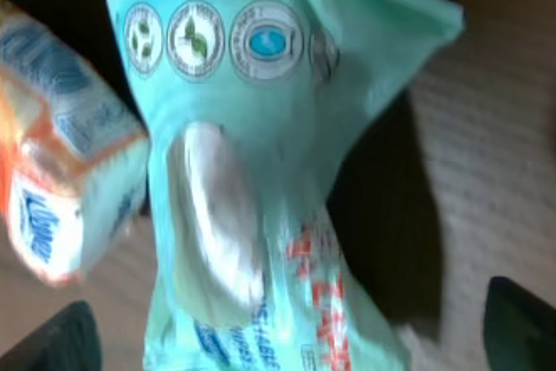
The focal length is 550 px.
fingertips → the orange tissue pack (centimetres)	7
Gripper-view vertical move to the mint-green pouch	up
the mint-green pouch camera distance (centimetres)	10
